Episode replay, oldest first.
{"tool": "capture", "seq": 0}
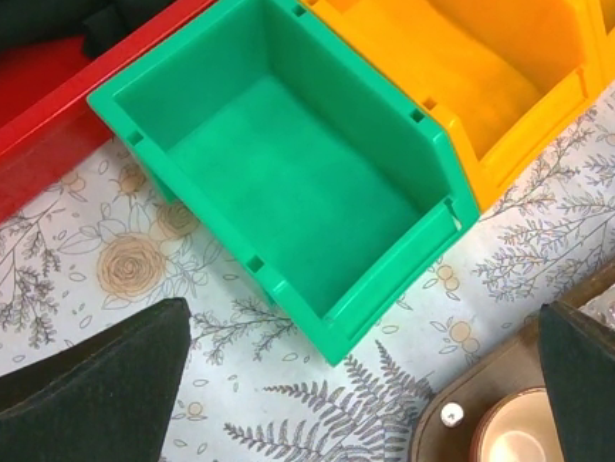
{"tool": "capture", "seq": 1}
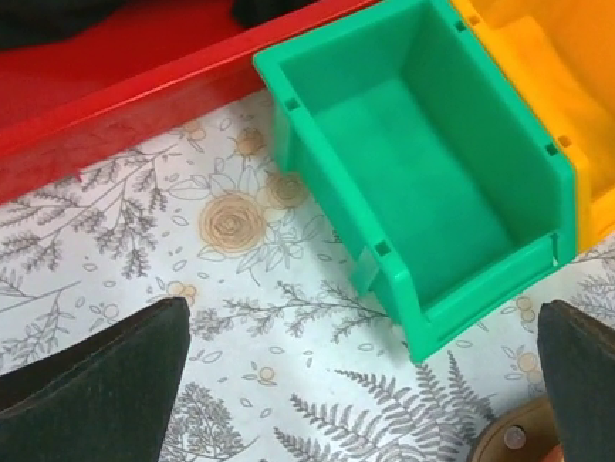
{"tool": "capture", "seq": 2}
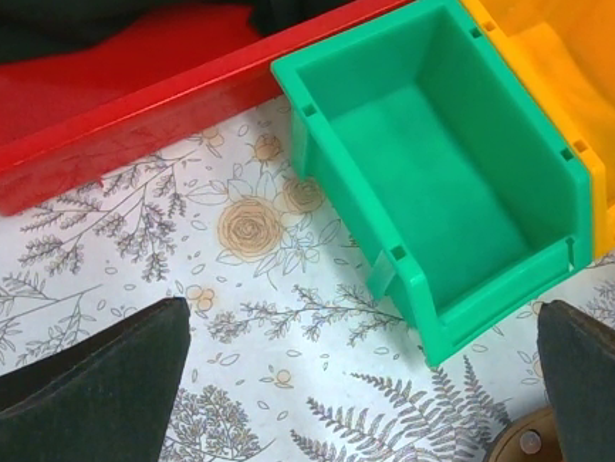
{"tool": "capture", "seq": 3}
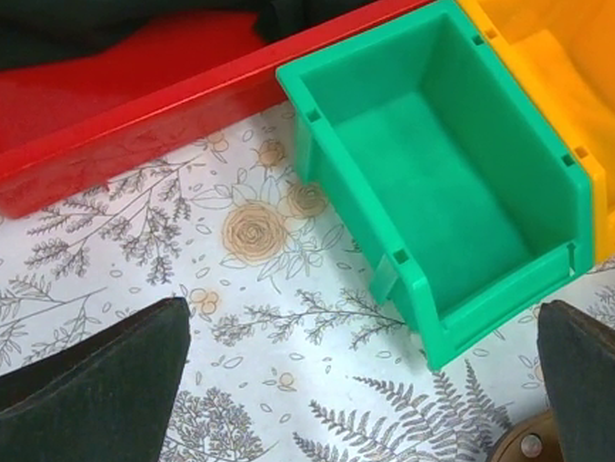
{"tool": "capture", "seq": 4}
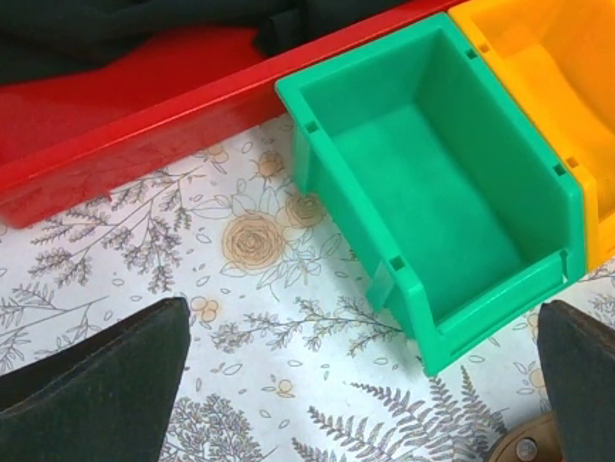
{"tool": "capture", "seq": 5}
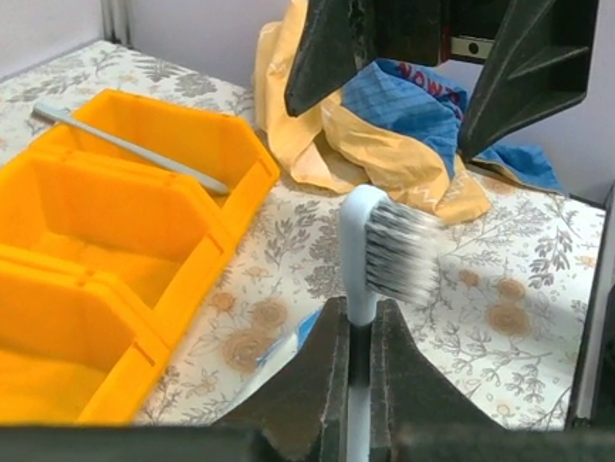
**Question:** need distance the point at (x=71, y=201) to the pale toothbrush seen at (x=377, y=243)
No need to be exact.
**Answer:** I'd say 46 centimeters.

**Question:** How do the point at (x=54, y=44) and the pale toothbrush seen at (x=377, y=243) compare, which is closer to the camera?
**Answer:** It's the pale toothbrush seen at (x=377, y=243).

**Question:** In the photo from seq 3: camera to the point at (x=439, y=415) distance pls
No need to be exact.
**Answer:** About 35 centimeters from the camera.

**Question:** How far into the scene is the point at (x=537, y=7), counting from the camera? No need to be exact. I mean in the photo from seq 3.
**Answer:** About 41 centimeters from the camera.

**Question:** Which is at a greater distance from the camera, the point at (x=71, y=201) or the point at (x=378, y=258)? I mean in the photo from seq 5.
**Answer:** The point at (x=71, y=201) is the more distant one.

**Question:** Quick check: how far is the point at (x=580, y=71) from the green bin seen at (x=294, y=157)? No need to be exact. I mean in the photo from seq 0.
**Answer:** Best guess: 18 centimeters.

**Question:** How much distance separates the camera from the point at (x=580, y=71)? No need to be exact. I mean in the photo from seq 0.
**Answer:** Close to 35 centimeters.

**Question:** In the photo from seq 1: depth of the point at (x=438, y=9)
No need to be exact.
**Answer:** 34 centimeters from the camera.

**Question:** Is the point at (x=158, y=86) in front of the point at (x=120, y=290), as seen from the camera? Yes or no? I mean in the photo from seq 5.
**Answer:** no

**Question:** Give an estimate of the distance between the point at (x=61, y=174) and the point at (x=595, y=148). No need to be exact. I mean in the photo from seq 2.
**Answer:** The distance is about 34 centimeters.

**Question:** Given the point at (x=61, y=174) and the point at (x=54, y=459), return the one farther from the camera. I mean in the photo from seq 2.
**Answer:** The point at (x=61, y=174), by depth.

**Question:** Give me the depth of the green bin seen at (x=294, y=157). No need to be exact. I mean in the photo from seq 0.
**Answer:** Close to 39 centimeters.

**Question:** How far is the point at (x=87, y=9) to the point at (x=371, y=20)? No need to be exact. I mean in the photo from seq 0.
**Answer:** I get 18 centimeters.

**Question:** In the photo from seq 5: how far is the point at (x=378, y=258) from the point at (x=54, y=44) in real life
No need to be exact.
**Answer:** Just about 86 centimeters.

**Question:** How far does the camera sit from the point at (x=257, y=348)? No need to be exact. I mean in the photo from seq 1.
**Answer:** Close to 35 centimeters.

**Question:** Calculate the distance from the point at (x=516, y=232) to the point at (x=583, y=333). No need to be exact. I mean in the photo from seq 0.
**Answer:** My estimate is 27 centimeters.

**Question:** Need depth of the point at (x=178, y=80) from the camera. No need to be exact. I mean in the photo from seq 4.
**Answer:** Depth: 43 centimeters.

